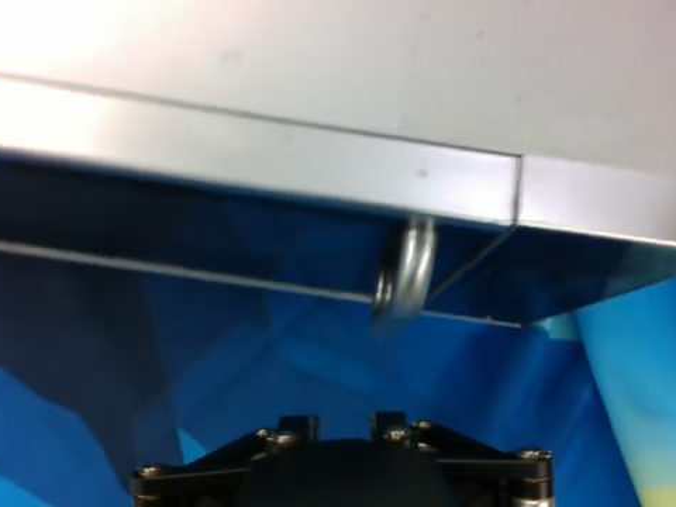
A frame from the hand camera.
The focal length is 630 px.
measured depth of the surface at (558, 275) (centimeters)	27.3
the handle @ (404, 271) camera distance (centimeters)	24.4
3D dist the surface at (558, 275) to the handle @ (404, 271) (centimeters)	7.5
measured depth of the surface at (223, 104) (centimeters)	21.3
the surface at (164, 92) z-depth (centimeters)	21.4
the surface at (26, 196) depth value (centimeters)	28.4
